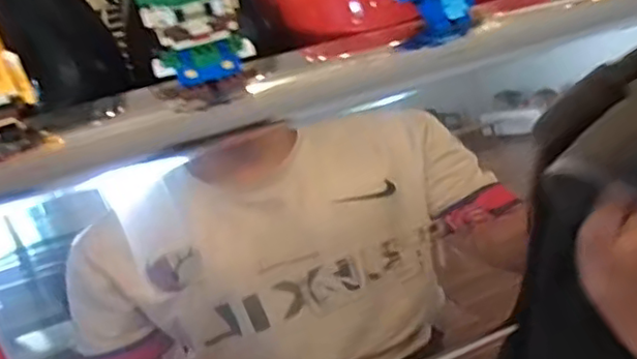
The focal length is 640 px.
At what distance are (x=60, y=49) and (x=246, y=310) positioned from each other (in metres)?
0.428

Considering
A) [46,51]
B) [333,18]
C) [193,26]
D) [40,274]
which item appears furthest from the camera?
[40,274]

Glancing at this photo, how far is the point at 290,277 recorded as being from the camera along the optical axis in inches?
26.36

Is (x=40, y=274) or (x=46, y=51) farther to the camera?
(x=40, y=274)

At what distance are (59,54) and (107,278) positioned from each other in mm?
401

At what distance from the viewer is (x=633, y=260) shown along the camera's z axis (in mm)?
330

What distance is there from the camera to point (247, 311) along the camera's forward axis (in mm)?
695

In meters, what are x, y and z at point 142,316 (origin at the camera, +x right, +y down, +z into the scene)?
(-0.173, 0.136, 0.683)

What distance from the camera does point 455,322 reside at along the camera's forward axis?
3.102ft

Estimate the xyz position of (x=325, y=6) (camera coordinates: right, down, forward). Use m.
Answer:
(0.004, -0.093, 0.346)

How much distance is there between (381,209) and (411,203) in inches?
1.25

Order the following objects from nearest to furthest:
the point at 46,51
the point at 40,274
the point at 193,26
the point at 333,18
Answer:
1. the point at 193,26
2. the point at 46,51
3. the point at 333,18
4. the point at 40,274

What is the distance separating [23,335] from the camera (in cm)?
64.1

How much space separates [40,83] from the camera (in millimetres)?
316

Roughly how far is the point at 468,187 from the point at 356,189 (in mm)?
117

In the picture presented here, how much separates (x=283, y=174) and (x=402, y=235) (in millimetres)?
137

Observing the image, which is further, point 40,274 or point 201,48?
point 40,274

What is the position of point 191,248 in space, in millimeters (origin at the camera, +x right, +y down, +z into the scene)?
(-120, 67, 652)

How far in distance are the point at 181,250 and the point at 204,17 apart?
40.9 cm

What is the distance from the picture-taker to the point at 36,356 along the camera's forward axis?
645mm

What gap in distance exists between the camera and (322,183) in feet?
2.190

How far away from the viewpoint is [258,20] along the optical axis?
33.3 centimetres
